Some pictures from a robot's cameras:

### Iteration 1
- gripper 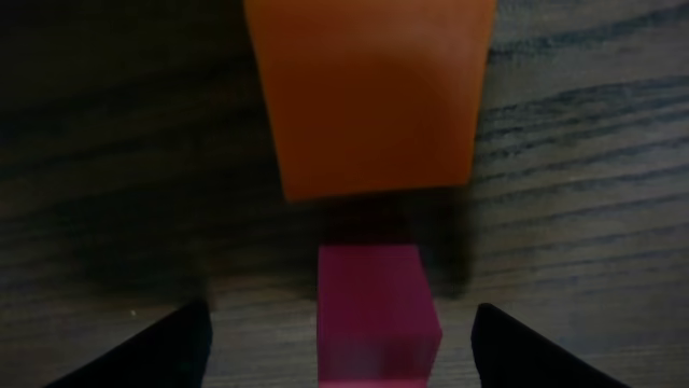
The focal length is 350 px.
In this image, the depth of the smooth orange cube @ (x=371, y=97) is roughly four centimetres.
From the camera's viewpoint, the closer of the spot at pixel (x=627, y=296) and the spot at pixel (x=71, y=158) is the spot at pixel (x=71, y=158).
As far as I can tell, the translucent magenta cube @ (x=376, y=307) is seven centimetres from the camera.
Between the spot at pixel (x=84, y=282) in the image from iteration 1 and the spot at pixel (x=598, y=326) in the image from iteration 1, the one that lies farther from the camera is the spot at pixel (x=598, y=326) in the image from iteration 1.

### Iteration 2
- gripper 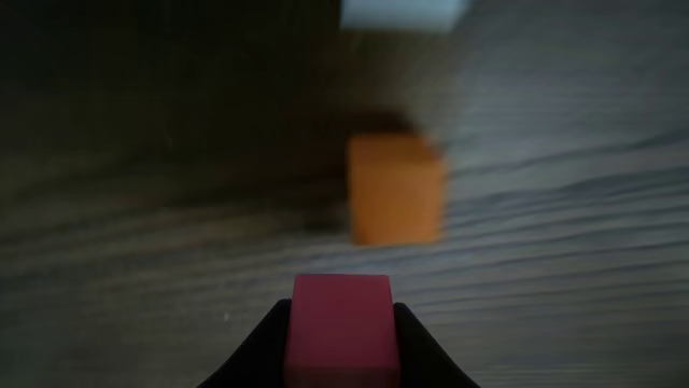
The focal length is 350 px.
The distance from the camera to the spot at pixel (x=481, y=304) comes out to fifteen centimetres.
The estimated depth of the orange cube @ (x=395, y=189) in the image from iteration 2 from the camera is ten centimetres.

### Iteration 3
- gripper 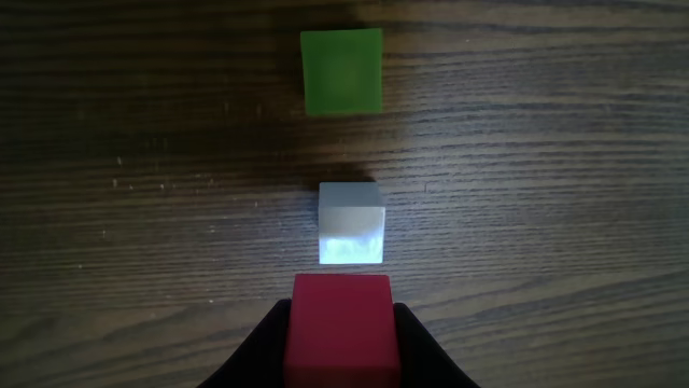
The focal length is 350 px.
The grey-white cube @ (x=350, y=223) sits fourteen centimetres from the camera.
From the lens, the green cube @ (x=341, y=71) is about eleven centimetres away.
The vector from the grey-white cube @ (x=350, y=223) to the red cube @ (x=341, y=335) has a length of six centimetres.
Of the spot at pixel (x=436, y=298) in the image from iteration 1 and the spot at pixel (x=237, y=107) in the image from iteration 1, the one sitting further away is the spot at pixel (x=436, y=298) in the image from iteration 1.
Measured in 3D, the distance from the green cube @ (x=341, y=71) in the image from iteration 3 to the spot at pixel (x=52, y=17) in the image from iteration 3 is eleven centimetres.
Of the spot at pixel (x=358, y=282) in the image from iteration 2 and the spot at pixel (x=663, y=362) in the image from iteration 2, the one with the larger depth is the spot at pixel (x=663, y=362) in the image from iteration 2.
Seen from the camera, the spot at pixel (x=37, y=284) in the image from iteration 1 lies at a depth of ten centimetres.
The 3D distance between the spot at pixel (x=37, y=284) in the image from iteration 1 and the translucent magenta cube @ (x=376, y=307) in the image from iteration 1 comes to nine centimetres.
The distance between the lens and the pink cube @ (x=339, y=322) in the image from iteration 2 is eight centimetres.
